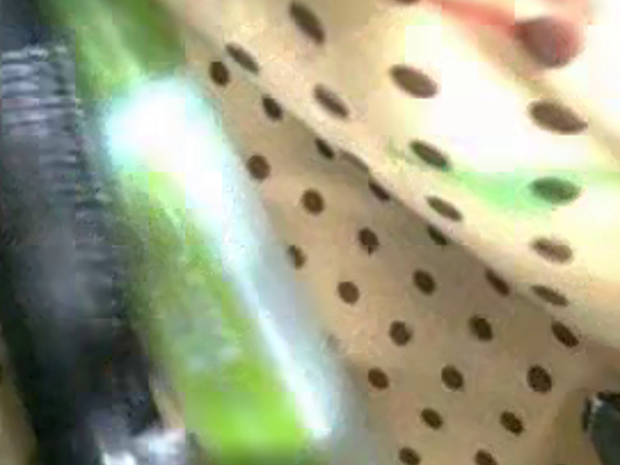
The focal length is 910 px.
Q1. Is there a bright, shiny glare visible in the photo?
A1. Yes, there is.

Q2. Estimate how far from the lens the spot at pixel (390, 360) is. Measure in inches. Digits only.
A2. 4.9

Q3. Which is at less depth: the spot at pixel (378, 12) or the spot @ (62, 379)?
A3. spot at pixel (378, 12)

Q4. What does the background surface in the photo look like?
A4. It is a cream or tan surface covered in dark spots.

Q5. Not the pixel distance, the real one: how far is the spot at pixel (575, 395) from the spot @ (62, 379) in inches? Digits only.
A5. 2.4

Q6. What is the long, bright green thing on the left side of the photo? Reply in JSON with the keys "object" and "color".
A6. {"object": "long, glossy strip-like item, blurry and not clearly identifiable", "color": "green"}

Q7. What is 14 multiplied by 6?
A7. It is 84.

